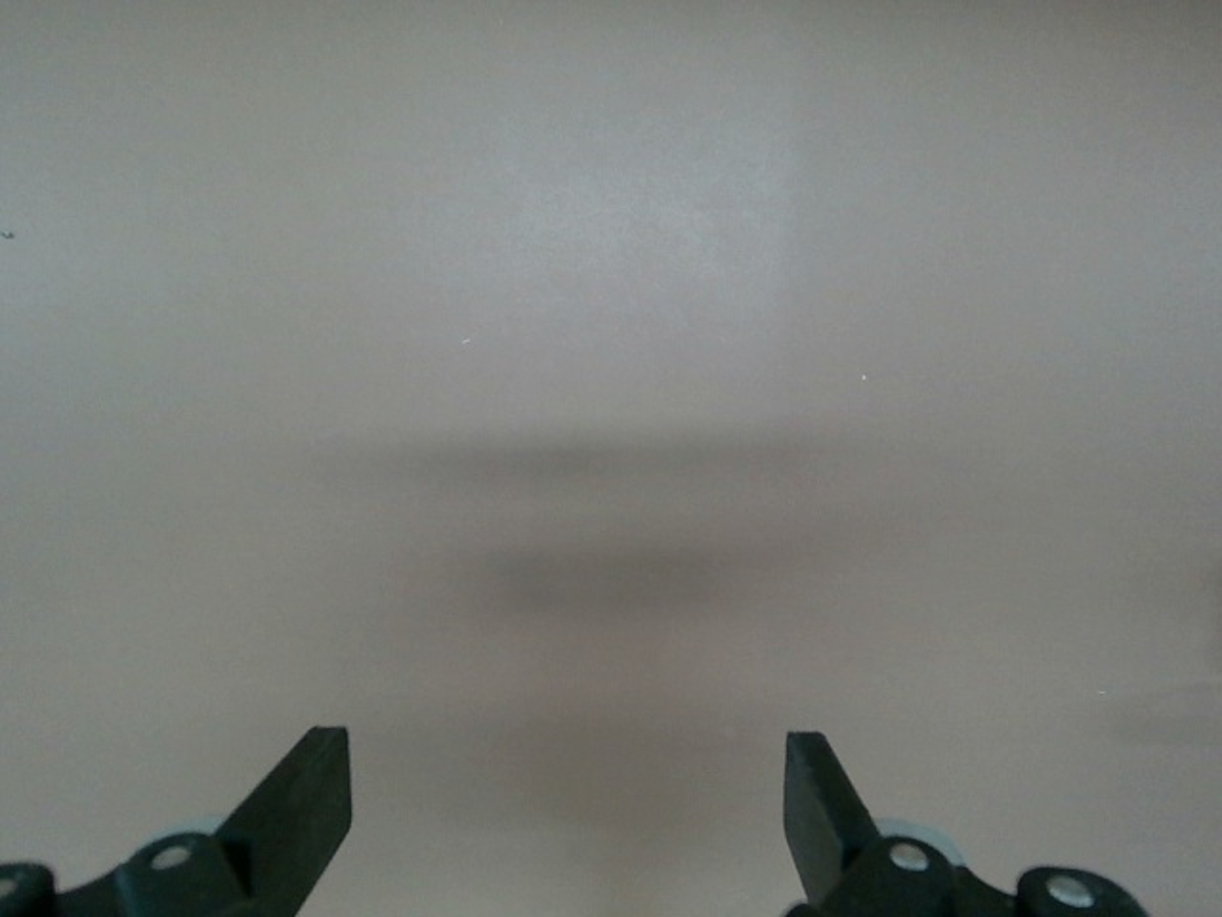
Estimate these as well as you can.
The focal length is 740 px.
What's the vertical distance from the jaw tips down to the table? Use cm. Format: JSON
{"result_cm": 37.0}

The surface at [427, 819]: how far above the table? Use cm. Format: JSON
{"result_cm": 0.0}

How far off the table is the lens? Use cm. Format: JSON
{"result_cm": 51.7}

